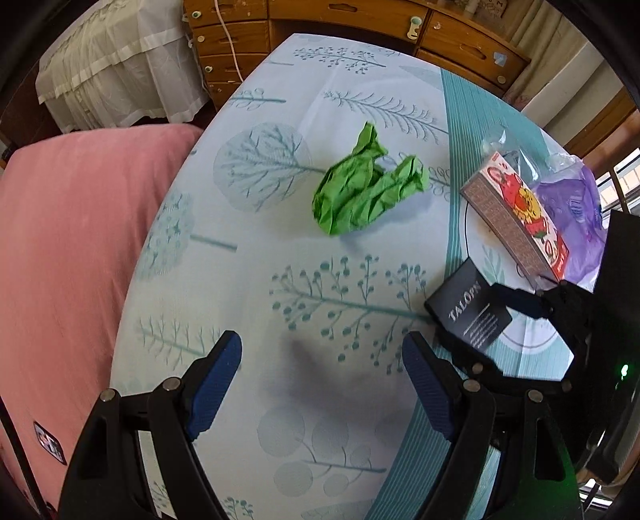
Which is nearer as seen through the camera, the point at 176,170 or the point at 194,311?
the point at 194,311

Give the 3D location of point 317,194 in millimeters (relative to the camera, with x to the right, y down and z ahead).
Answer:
(-1, -50, 154)

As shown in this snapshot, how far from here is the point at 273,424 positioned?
0.482 feet

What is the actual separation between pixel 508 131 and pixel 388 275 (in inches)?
7.90

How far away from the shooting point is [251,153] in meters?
0.195

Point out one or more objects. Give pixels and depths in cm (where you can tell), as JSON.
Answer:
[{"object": "strawberry-print carton", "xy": [516, 216], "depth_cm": 15.7}, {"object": "pink bed cover", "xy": [60, 240]}, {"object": "clear plastic wrapper", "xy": [504, 144]}, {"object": "white frilled cover", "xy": [120, 72]}, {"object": "purple plastic bag", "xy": [576, 208]}]

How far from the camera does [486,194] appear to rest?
0.563 ft

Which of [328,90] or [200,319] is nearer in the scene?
[200,319]

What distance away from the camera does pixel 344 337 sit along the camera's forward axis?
0.164 m

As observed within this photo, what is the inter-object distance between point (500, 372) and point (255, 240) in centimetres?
18.7

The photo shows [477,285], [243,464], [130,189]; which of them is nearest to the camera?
[243,464]

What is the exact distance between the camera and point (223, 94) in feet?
2.769

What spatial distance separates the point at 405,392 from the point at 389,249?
0.109m

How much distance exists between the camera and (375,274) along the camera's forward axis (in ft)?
0.577

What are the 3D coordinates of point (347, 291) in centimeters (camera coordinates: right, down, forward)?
(2.0, 1.4, 17.2)

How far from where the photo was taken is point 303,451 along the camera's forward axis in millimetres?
143

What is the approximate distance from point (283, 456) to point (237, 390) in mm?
61

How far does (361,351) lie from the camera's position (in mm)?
163
